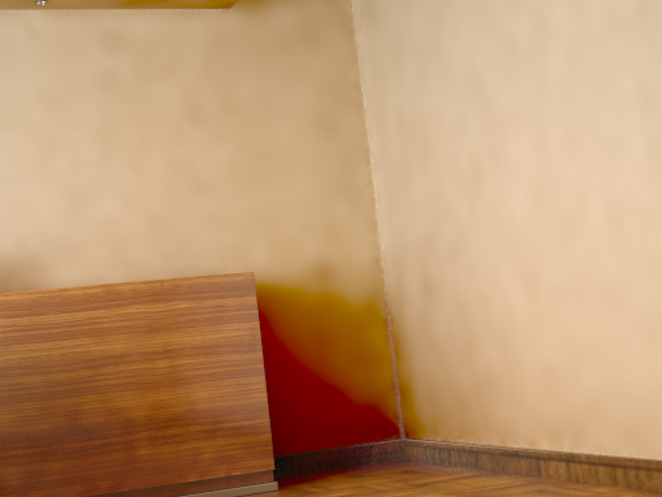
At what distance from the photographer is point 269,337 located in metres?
5.22

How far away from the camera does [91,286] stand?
450 cm

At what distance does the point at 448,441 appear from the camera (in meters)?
4.99

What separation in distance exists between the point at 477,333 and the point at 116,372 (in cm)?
146

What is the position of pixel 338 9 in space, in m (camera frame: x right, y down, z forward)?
(0.04, -1.15, 5.54)

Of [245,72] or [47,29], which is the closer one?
[47,29]

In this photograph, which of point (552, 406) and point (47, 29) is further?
point (47, 29)

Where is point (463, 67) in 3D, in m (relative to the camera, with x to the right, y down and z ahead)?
(0.53, -0.73, 4.62)

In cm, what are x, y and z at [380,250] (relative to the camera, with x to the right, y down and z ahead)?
(23, 1, 547)

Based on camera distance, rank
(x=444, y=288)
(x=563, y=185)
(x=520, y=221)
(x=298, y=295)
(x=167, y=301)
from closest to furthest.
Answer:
(x=563, y=185) → (x=520, y=221) → (x=167, y=301) → (x=444, y=288) → (x=298, y=295)

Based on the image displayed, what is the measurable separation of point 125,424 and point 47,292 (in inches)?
23.8

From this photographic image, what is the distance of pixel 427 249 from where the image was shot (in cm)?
504

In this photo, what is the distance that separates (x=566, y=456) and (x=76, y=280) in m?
2.17

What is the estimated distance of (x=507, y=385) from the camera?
14.8ft

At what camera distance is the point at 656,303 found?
364cm

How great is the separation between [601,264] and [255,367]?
1.53 m

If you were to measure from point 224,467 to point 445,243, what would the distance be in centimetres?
131

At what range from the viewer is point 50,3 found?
4.93 m

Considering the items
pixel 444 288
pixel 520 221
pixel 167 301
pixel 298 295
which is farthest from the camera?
pixel 298 295

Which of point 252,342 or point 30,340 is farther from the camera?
point 252,342

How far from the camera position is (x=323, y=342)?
531 centimetres

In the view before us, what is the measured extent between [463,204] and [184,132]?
4.40ft

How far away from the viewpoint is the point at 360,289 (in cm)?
541
